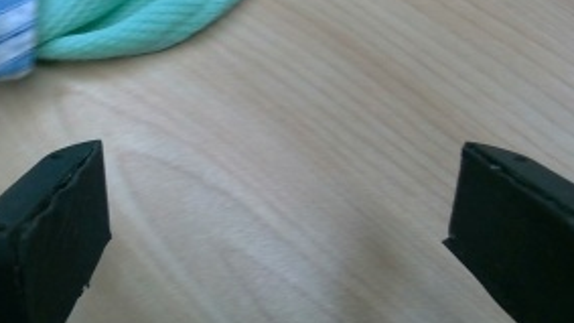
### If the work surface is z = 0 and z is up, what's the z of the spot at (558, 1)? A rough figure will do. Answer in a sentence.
It's 0 mm up.

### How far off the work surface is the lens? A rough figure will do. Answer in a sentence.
The camera is at 118 mm.

